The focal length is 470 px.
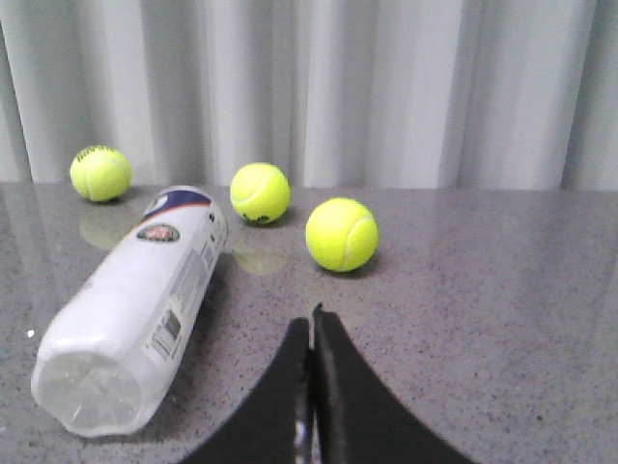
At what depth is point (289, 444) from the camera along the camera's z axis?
0.07m

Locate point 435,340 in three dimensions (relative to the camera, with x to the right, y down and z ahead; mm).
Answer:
(97, 89, 356)

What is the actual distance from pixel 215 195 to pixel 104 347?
0.41 metres

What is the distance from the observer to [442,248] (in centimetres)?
50.2

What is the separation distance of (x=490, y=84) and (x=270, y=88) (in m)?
0.30

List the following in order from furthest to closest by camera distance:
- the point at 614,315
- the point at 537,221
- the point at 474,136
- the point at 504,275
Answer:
the point at 474,136, the point at 537,221, the point at 504,275, the point at 614,315

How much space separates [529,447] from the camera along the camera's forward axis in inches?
10.60

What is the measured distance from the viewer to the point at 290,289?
16.47 inches

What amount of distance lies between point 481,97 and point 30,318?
1.919 ft

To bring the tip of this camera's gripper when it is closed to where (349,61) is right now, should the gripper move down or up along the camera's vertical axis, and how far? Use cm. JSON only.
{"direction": "up", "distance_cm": 23.8}

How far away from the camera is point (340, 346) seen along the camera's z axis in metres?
0.10

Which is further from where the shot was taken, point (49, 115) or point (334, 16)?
point (49, 115)

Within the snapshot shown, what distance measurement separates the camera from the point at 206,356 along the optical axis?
0.33 metres

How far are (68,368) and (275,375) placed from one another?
8.13 inches

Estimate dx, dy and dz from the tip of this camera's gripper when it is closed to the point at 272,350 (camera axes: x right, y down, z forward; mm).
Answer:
(-27, 61, 224)

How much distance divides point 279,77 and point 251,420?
616 millimetres

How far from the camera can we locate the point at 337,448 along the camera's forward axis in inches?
2.69

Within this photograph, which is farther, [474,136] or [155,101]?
[474,136]

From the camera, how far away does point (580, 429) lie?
0.925ft

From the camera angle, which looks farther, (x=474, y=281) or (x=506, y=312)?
(x=474, y=281)

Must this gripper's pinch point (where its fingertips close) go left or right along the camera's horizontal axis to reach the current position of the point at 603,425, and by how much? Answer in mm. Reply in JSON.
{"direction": "right", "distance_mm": 175}

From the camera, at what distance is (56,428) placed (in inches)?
10.94

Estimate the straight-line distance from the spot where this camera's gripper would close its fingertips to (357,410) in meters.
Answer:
0.04

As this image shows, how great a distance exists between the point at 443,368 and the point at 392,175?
39.9cm

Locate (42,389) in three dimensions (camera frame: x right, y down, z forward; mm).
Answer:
(-139, 88, 252)

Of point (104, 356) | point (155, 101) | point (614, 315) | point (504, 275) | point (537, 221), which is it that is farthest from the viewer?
point (155, 101)

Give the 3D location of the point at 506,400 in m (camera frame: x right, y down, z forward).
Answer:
(0.126, 0.113, 0.302)
